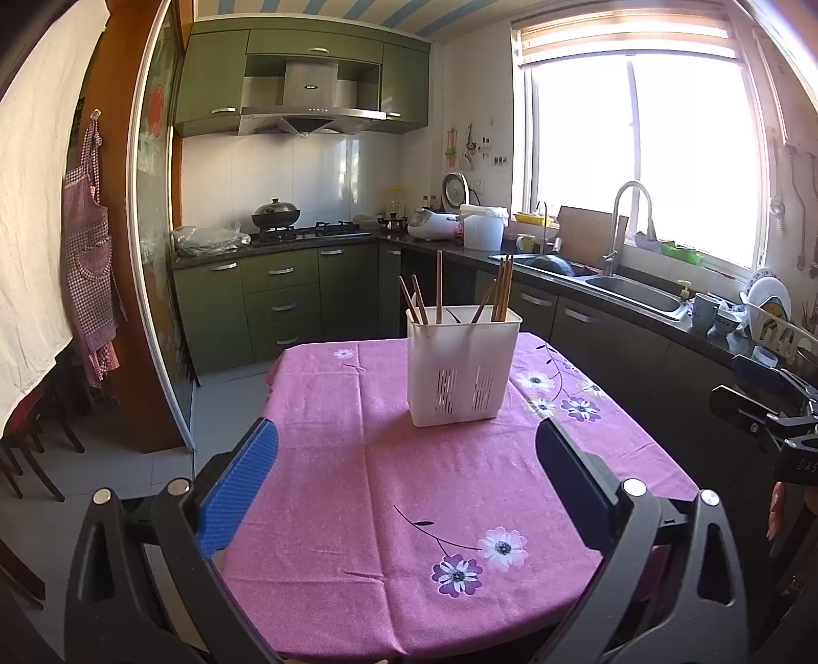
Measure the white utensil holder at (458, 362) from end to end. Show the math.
Real span ≈ 16.3 cm
Edges: (463, 306), (465, 420)
Span in pixels = √((465 - 463)² + (420 - 306)²) = 114 px
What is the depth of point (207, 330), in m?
1.571
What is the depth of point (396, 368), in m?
0.582
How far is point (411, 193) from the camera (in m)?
2.277
